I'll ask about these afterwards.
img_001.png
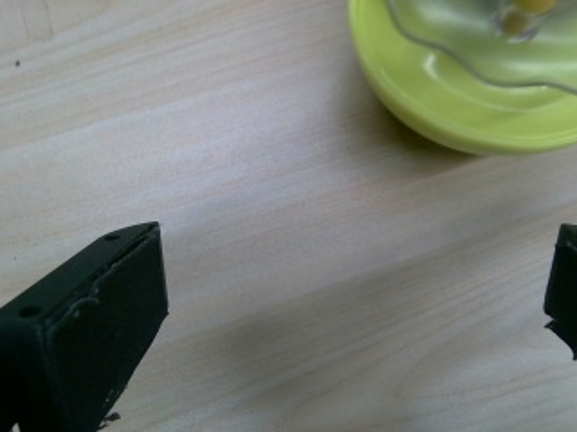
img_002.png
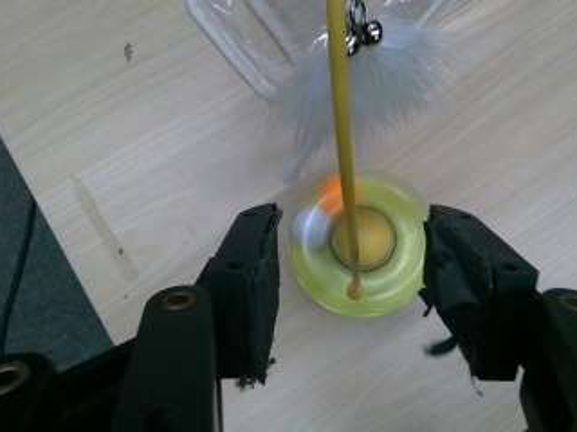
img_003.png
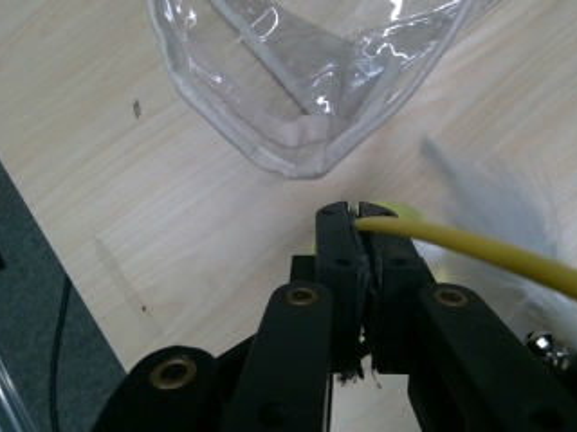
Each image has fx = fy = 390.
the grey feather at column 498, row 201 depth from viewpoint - 10.2 inches.
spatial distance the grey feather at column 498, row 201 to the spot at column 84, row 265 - 11.9 inches.
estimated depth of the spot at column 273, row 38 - 11.8 inches.
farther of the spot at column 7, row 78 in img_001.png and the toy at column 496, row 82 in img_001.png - The spot at column 7, row 78 in img_001.png.
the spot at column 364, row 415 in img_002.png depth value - 10.2 inches.
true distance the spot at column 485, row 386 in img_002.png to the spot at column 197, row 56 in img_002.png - 12.5 inches.
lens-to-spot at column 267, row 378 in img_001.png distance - 4.9 inches.
